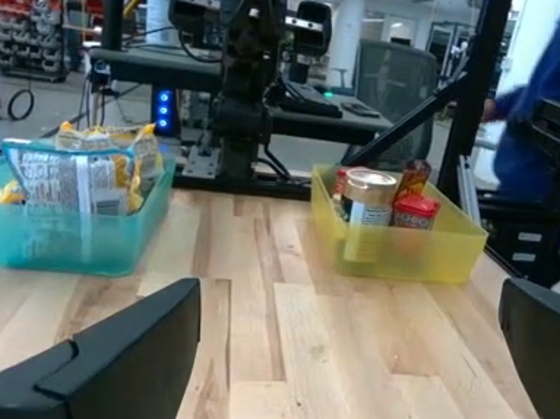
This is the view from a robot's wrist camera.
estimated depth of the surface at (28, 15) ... 455.4 cm.
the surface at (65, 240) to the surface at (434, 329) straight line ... 36.4 cm.
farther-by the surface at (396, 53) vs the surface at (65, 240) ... 174.1 cm.
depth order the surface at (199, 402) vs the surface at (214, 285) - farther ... The surface at (214, 285).
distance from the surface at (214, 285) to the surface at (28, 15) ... 502.2 cm.
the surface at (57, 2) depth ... 456.5 cm.
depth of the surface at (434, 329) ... 45.6 cm.
